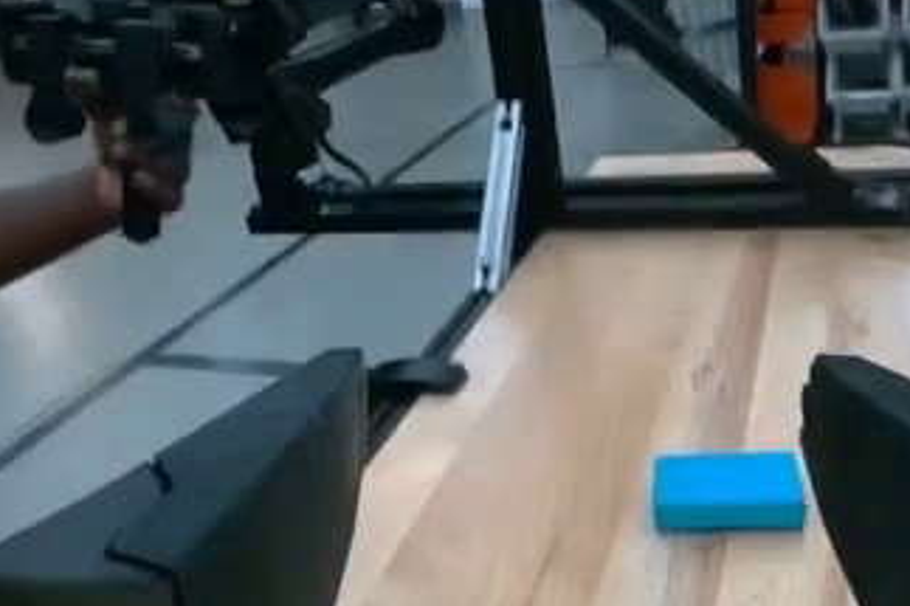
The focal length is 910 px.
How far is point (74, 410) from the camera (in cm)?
230.7
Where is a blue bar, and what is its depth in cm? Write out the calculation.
Location: (731, 491)
Opposite edges: (726, 449), (726, 531)
Size in the image = 531 - 449 = 82 px
Actual size: about 3.6 cm
Depth = focal length * actual size / size in the image = 910 * 3.6 / 82 = 40.0 cm
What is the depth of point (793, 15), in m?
2.449
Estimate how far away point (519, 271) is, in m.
0.665
